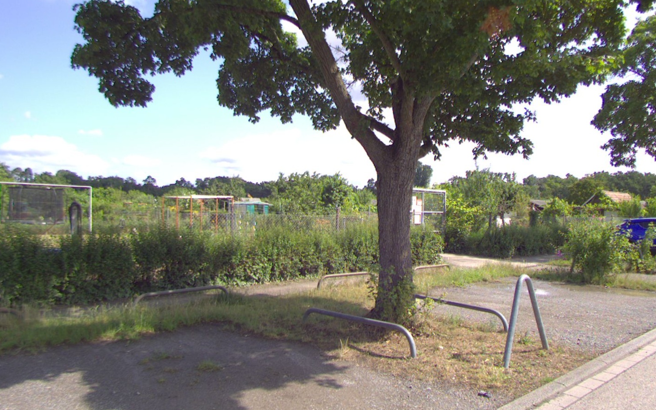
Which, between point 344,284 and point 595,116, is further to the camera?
point 595,116

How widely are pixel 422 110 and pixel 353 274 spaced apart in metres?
4.57

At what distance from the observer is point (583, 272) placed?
36.2 feet

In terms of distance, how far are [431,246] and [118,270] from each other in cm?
867

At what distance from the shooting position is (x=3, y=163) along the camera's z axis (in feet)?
107

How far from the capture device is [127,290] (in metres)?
8.19

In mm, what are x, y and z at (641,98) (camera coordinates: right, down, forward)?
(11881, -3862, 17444)

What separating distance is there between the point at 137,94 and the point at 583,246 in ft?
33.8

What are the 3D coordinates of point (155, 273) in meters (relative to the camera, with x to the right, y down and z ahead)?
(-3.25, 1.24, 8.60)

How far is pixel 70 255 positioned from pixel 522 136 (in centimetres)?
723

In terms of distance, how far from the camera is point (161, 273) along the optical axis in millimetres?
8670

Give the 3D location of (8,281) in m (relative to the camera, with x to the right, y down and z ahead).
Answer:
(-4.92, 1.13, 7.04)

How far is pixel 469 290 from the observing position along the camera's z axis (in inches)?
366

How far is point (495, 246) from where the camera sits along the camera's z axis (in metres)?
16.8

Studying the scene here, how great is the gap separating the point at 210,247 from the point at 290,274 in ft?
6.58

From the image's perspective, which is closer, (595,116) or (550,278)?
(550,278)

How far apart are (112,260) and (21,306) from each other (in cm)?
146

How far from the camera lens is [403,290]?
29.4 ft

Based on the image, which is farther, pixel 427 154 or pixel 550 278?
pixel 550 278

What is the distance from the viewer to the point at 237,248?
32.0ft

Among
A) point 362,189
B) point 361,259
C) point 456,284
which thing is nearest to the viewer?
point 361,259

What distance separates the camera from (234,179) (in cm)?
4250

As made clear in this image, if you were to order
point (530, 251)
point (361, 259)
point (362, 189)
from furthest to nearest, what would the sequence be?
point (362, 189) > point (530, 251) > point (361, 259)
